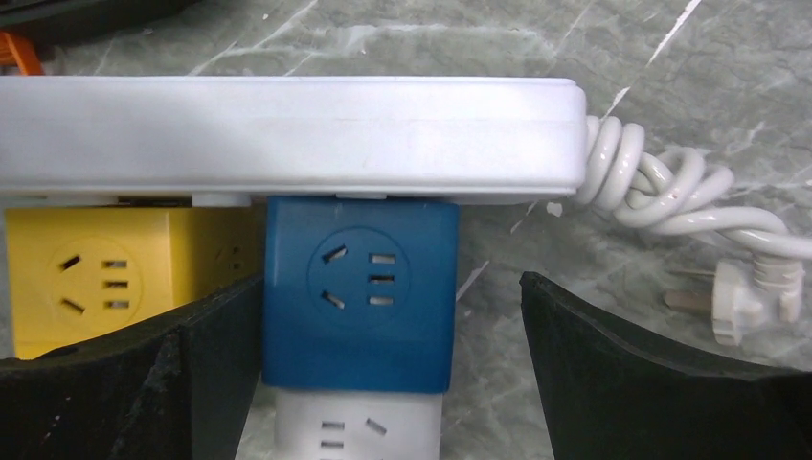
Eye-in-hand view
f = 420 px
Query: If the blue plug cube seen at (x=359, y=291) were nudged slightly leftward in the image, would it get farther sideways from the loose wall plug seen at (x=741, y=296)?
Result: yes
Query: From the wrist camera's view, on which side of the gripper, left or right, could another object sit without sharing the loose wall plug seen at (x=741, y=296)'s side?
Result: left
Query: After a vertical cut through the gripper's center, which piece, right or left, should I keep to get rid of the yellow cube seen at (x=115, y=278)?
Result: right
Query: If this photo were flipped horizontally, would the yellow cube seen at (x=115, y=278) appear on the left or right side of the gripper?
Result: right
